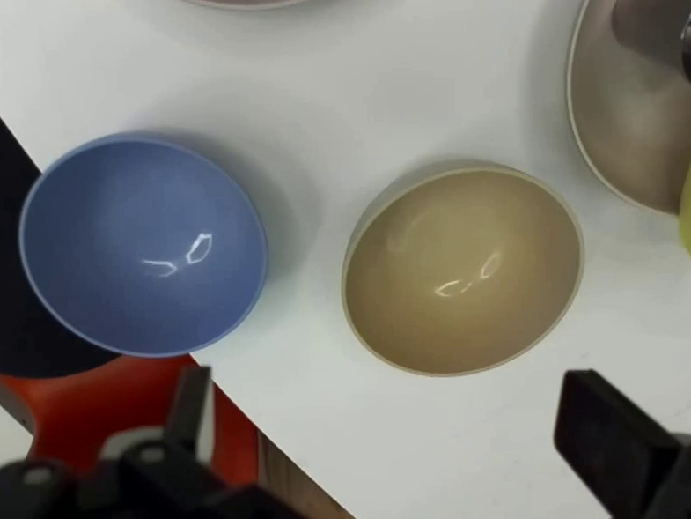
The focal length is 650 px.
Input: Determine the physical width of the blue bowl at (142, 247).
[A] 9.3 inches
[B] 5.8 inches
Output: [B] 5.8 inches
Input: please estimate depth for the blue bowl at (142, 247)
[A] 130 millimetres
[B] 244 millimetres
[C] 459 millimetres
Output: [C] 459 millimetres
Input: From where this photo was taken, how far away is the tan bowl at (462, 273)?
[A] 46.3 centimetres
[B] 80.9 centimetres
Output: [A] 46.3 centimetres
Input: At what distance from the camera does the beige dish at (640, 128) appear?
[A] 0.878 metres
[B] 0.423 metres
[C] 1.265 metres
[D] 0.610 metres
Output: [B] 0.423 metres
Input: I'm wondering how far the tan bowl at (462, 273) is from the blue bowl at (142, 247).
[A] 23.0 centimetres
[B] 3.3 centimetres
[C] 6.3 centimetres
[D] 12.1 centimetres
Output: [A] 23.0 centimetres
